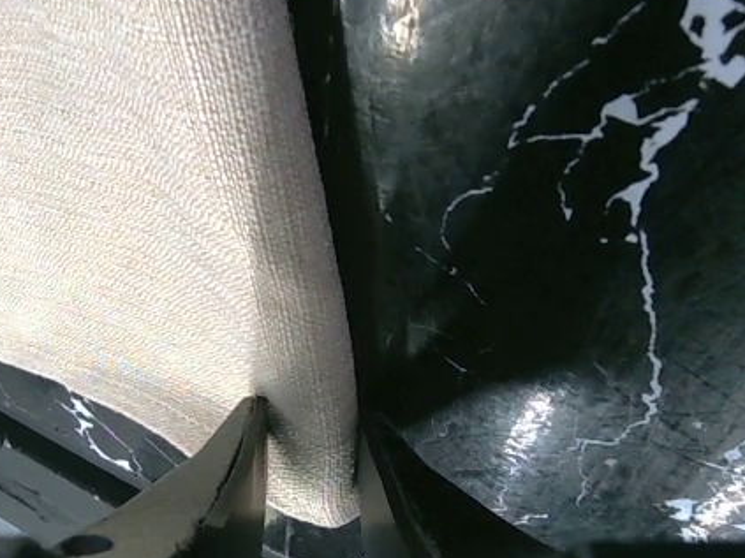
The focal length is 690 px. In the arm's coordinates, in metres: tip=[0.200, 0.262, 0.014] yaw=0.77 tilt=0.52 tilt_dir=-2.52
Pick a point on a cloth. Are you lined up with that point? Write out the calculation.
Cloth: pixel (32, 154)
Where the gripper would land: (310, 422)
Offset right in the image ≈ -0.062 m
Offset up in the image ≈ 0.049 m
Image right, in the arm's axes = (cos(yaw), sin(yaw)) = (cos(0.77), sin(0.77)) = (0.718, 0.696)
Image up, in the arm's axes = (-sin(yaw), cos(yaw)) = (-0.696, 0.718)
Move = offset right × image right + offset up × image up = -0.062 × (0.718, 0.696) + 0.049 × (-0.696, 0.718) = (-0.079, -0.008) m
New position = tip + move = (0.200, 0.262) + (-0.079, -0.008) = (0.121, 0.254) m
Length of the move = √((-0.079)² + (-0.008)²) = 0.079 m
Lined up (within 0.02 m)? 0.079 ≥ 0.02, so no
